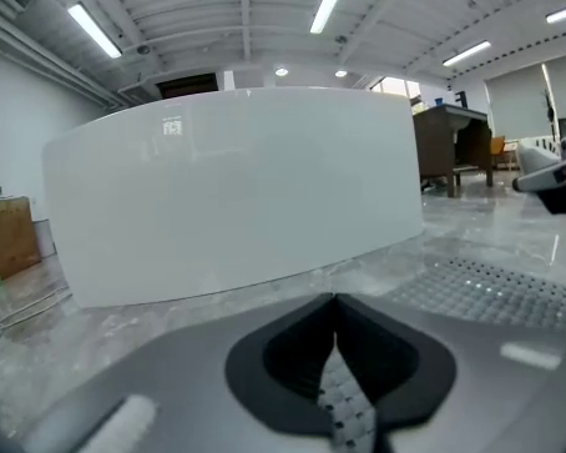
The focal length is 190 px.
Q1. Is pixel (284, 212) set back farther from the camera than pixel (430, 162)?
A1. No.

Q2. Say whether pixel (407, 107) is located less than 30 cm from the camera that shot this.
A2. No.

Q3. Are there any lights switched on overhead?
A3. Yes, several ceiling lights are on.

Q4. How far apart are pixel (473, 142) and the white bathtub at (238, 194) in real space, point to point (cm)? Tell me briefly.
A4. Estimated: 222.2 cm.

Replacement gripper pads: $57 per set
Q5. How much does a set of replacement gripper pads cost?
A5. A set of replacement gripper pads costs $57.

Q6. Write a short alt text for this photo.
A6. A large, glossy white object stands on a shiny grey floor in an open room, seen from just behind a dark gripper.

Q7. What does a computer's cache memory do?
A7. It keeps frequently used data close to the processor so it can be reached faster.

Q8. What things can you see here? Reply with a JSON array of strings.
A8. ["large glossy white object", "dark gripper", "grey floor", "textured grey mat", "dark brown desk", "brown box-like object", "ceiling lights", "cables on the floor"]

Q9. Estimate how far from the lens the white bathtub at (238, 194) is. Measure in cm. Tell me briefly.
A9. Looks like 50.9 cm.

